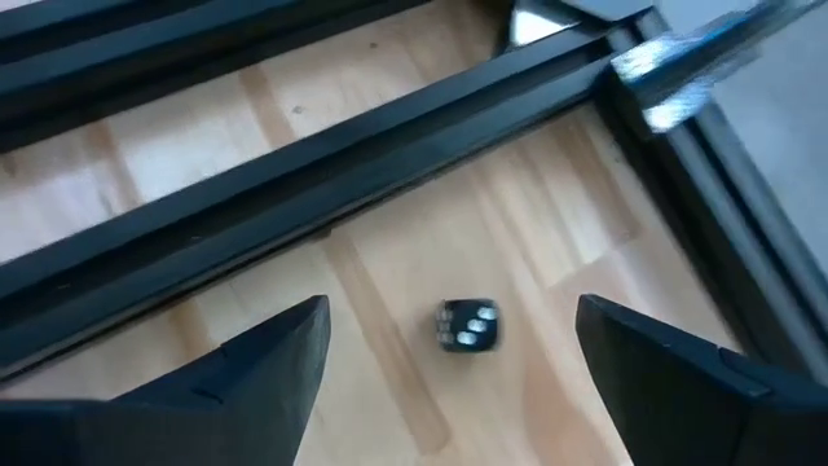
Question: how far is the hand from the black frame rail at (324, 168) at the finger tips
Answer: 1.9 in, roughly.

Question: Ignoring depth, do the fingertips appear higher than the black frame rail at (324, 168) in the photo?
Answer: No.

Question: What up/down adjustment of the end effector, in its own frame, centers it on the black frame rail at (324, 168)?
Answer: Move the gripper 1.4 in up.

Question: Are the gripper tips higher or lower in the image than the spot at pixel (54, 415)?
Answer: In the image, the gripper tips appear higher than the spot at pixel (54, 415).

